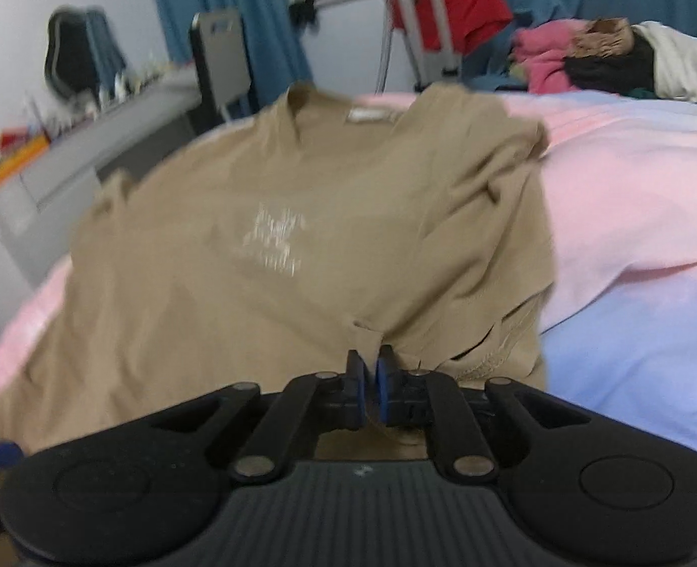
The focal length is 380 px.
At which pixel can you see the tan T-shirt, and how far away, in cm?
(258, 268), 23.9 cm

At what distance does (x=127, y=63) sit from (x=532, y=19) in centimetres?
168.6

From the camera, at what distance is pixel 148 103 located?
3.675ft

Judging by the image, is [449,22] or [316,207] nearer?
[316,207]

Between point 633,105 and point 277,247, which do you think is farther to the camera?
point 633,105

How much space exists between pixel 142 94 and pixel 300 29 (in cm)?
72.1

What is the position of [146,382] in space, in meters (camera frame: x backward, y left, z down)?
(-0.177, 0.109, 0.054)

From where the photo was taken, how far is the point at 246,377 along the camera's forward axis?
163 millimetres

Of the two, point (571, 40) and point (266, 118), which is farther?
point (571, 40)

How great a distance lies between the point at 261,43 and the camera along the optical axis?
52.17 inches

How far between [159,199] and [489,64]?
1.10 m

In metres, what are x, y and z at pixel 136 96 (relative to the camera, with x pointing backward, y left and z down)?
(-1.068, 0.772, -0.660)

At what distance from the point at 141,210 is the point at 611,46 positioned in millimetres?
1084

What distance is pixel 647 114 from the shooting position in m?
0.27

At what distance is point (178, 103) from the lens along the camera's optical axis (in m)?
1.24

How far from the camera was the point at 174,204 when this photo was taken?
35.6 cm

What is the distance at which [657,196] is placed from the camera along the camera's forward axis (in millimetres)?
189

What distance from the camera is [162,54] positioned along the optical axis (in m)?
1.45
